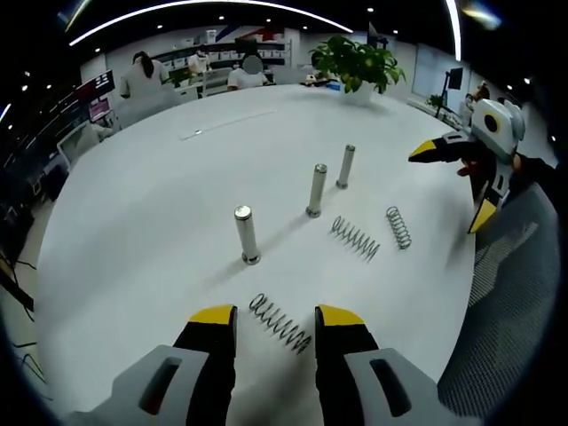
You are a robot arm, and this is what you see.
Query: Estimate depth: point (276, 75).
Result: Approx. 106.5 centimeters
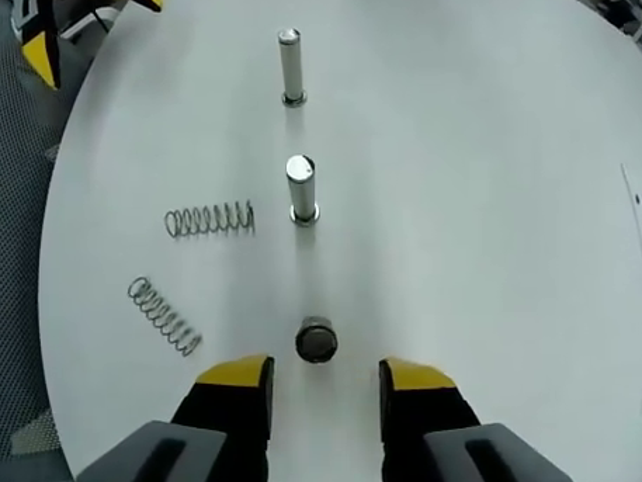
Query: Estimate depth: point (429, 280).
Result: Approx. 16.3 centimeters
